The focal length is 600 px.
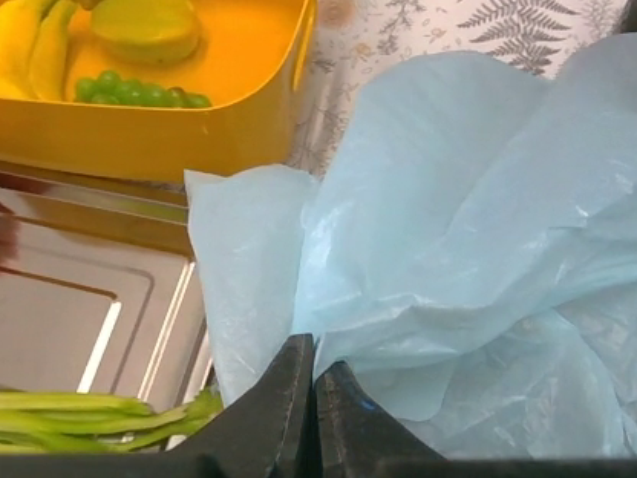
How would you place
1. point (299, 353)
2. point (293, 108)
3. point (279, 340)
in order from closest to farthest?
point (299, 353) → point (279, 340) → point (293, 108)

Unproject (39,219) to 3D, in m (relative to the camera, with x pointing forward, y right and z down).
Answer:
(0.479, -0.223, -0.015)

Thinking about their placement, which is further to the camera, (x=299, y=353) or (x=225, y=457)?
(x=299, y=353)

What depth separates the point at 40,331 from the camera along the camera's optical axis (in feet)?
1.44

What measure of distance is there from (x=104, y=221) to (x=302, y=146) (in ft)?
0.55

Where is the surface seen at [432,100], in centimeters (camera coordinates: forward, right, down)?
(19.5, 3.6, -4.4)

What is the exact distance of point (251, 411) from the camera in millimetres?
94

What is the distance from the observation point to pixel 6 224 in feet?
1.58

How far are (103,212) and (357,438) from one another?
1.420 ft

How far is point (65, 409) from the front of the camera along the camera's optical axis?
389 mm

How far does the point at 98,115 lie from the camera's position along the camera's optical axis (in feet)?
1.25

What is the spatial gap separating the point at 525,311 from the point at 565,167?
0.04 metres

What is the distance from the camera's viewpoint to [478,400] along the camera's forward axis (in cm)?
16.1

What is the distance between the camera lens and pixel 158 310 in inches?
17.14

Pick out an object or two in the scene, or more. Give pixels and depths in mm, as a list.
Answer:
- leek (9,419): 383 mm
- steel tray (9,322): 443 mm
- bananas (9,39): 479 mm
- yellow tub (71,130): 409 mm
- light-blue bag (530,215): 155 mm

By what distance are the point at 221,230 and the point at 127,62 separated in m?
0.41

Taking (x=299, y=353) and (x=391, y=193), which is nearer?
(x=299, y=353)

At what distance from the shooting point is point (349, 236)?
0.15 meters
